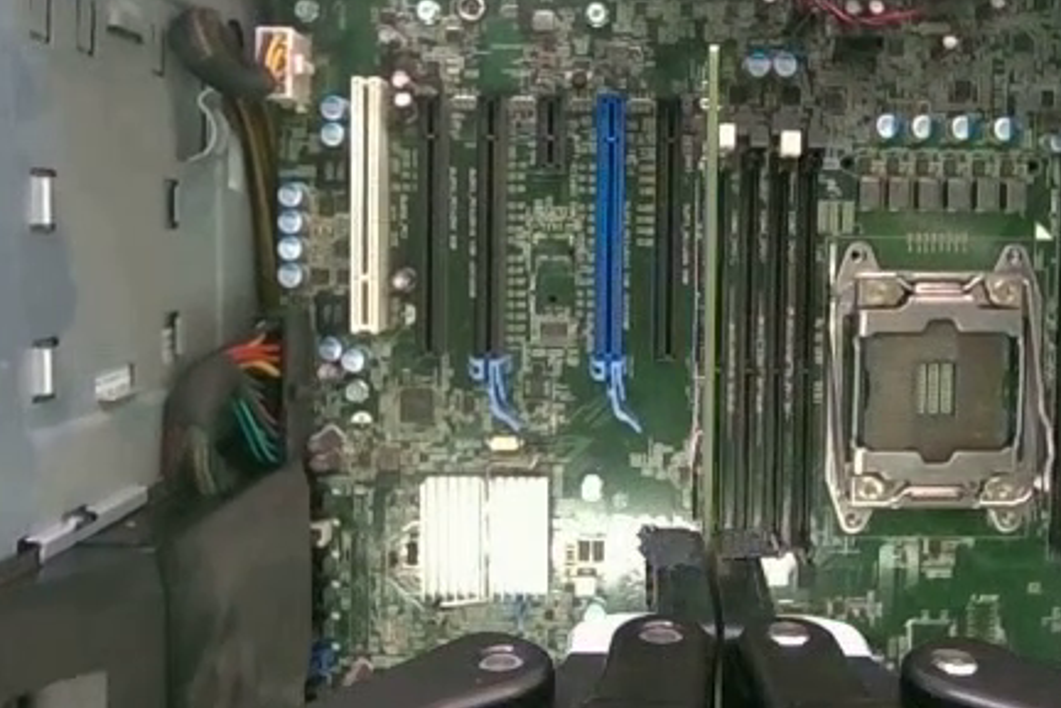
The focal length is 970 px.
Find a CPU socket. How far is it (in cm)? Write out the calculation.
Location: (936, 399)
Endpoints: (937, 506), (941, 273)
Size in pixels = √((941 − 937)² + (506 − 273)²) = 233 px
True size ≈ 8.3 cm
Depth = focal length × true size / size in pixels = 970 × 8.3 / 233 = 34.6 cm
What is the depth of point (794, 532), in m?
0.34
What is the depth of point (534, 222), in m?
0.34
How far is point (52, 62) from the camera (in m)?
0.22
